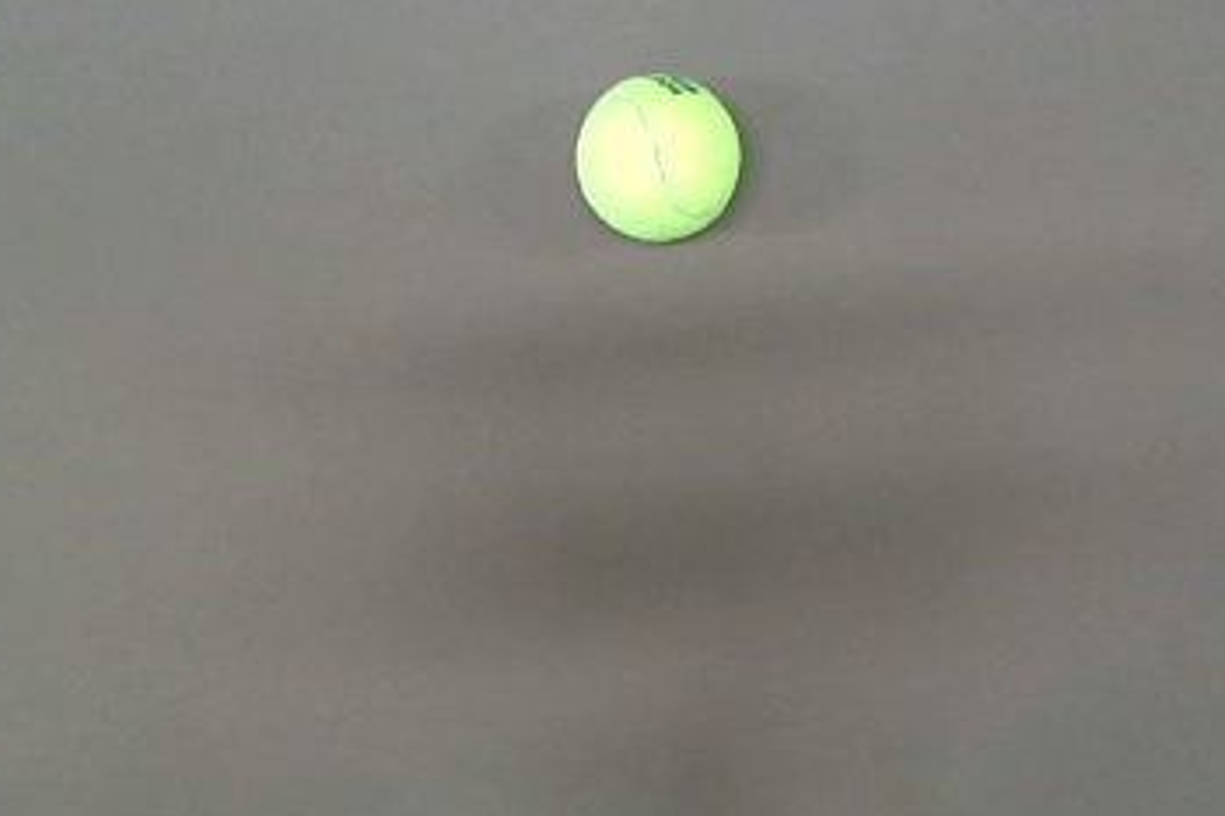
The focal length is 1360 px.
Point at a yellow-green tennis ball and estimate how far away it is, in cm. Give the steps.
Position in the image: (659, 141)
Edges: (659, 75), (659, 239)
Span in pixels = 239 - 75 = 164 px
True span: about 6.4 cm
Distance = focal length * true span / span in pixels = 1360 * 6.4 / 164 = 53.1 cm
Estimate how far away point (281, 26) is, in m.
0.565
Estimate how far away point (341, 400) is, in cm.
61.4
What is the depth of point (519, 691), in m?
0.655
